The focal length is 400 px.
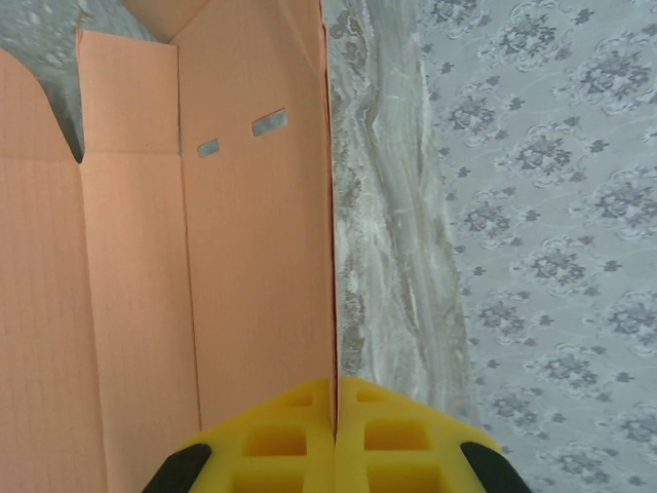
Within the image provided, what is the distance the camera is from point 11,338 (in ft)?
0.457

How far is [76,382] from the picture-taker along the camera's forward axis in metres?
0.152

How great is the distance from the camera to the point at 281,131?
120 mm

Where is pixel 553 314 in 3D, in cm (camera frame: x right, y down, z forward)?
(24.1, 7.3, 42.8)

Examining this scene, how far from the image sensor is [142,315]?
0.169 metres

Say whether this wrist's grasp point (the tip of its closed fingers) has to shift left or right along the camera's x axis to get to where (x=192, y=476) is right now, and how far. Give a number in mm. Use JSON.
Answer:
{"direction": "left", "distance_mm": 21}

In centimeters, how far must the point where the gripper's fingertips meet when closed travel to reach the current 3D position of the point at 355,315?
21.3

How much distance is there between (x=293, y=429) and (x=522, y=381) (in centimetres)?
47.4

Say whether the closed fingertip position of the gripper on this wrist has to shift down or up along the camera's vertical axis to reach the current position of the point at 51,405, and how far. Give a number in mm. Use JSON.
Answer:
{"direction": "down", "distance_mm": 23}

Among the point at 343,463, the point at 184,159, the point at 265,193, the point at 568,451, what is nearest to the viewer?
the point at 343,463

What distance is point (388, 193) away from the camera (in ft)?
1.163

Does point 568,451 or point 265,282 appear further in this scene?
point 568,451

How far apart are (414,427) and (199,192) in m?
0.133

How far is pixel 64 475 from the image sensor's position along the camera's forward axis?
150 mm

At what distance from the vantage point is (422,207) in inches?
15.80

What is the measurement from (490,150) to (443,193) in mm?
66

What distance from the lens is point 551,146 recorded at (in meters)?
0.394

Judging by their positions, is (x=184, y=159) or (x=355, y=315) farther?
(x=355, y=315)

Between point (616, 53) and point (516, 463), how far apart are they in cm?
46.2

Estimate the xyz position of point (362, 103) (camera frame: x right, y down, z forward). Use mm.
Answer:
(27, -120, 333)

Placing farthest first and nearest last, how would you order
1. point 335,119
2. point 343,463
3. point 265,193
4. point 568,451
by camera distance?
point 568,451 > point 335,119 > point 265,193 > point 343,463

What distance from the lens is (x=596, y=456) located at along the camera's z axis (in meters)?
0.434

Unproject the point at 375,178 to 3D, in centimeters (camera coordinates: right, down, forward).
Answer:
(3.8, -5.8, 34.0)

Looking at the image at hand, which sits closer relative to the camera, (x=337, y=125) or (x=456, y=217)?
(x=337, y=125)

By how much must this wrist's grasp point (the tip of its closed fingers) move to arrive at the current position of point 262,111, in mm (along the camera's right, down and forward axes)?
(-23, -79, 35)

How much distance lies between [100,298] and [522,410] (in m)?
0.481

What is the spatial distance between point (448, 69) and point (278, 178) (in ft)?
1.270
